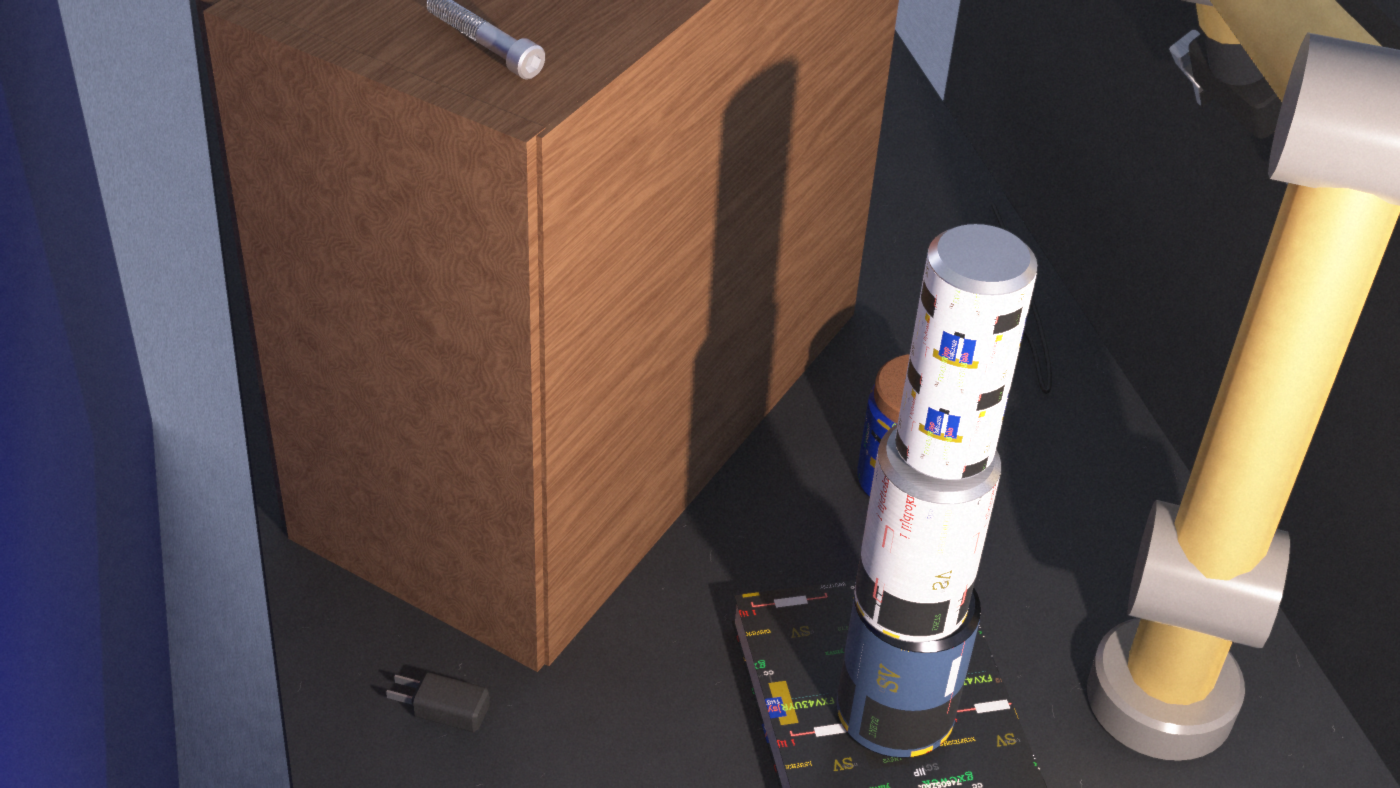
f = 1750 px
Operator: Measure the bolt at (492, 38) to the can at (964, 350), straight line. In mm, please.
Robot: ~289 millimetres
Operator: What's the distance to the spot at pixel (374, 518) from the camera position (mm)?
Robot: ~1134 millimetres
Operator: Between the can at (964, 350) and the spot at pixel (820, 758), what's closest to the camera?
Robot: the can at (964, 350)
Operator: Work out how far the bolt at (492, 38) is from the camera's viewpoint. In mm, please.
Robot: ~899 millimetres
